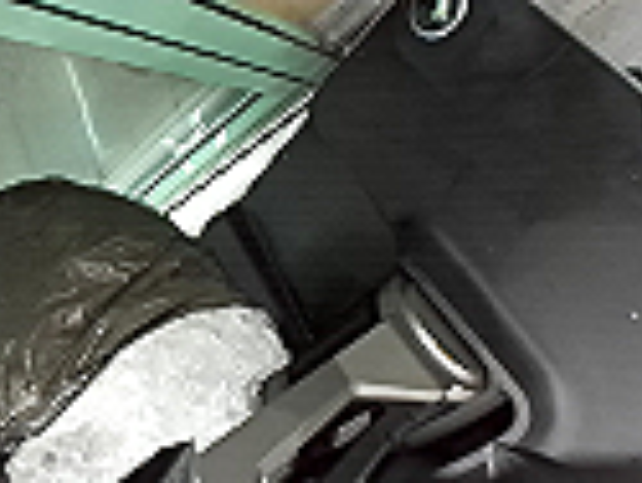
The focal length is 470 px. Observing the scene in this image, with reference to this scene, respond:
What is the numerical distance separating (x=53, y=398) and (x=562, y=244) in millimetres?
424

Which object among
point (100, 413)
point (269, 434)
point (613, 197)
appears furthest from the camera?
point (613, 197)

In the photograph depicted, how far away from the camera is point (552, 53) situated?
414mm

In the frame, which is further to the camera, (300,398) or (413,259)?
(413,259)

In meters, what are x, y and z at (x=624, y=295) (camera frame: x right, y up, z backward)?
(0.243, -0.044, -0.397)

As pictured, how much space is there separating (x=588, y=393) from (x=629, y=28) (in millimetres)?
469

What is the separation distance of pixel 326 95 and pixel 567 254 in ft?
0.95

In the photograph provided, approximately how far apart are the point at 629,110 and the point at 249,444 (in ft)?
1.24

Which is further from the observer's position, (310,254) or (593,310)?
(310,254)

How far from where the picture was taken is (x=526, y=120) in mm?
427

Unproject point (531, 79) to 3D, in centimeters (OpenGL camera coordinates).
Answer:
(18.3, 14.2, -42.3)

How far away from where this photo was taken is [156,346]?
0.35 meters

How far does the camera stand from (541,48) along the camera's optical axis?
1.370 feet

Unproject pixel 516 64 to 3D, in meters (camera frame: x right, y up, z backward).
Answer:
(0.172, 0.158, -0.428)

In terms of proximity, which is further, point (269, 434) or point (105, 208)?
point (105, 208)

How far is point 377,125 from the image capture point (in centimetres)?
49.5

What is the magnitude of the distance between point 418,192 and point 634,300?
198 millimetres

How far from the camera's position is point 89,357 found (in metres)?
0.33

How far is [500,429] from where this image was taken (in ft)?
1.41

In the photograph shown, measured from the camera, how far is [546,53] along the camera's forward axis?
0.41 meters

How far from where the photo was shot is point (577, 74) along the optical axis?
0.41 meters

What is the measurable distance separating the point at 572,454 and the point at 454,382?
123 millimetres

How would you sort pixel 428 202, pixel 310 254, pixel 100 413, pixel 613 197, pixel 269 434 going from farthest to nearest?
pixel 310 254 → pixel 428 202 → pixel 613 197 → pixel 100 413 → pixel 269 434
